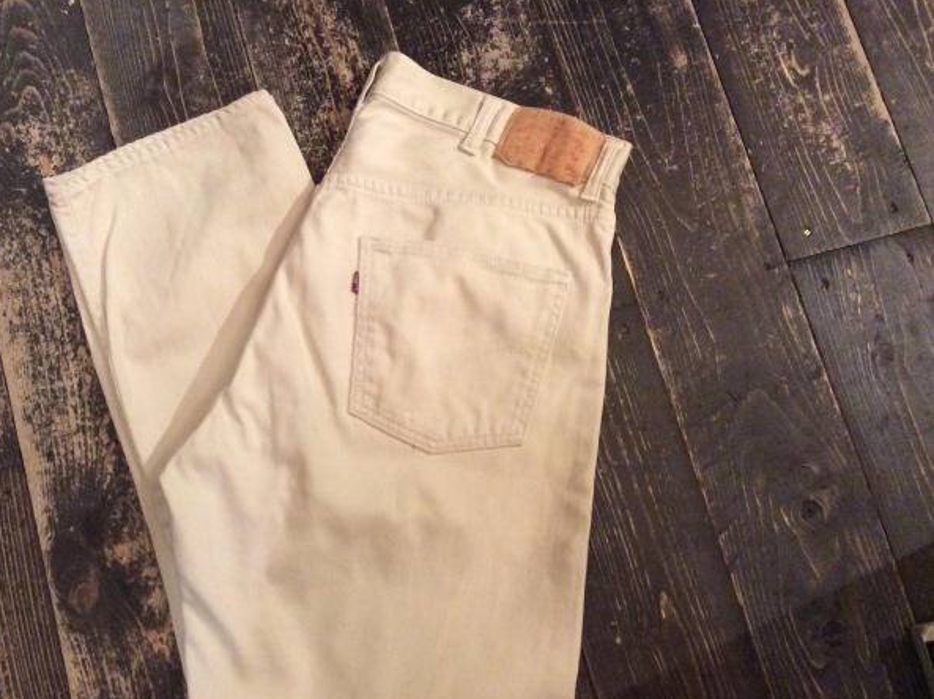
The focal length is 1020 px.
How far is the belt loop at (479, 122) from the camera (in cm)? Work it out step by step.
Edges: (496, 97), (466, 153)
Real size ≈ 5.4 cm
Size in the image = √((496 - 466)² + (153 - 97)²) = 64 px
Depth = focal length · real size / size in the image = 1020 · 5.4 / 64 = 86.1 cm
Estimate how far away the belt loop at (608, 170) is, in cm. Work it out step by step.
Edges: (616, 137), (594, 203)
Real size ≈ 5.9 cm
Size in the image = √((616 - 594)² + (203 - 137)²) = 70 px
Depth = focal length · real size / size in the image = 1020 · 5.9 / 70 = 86.0 cm
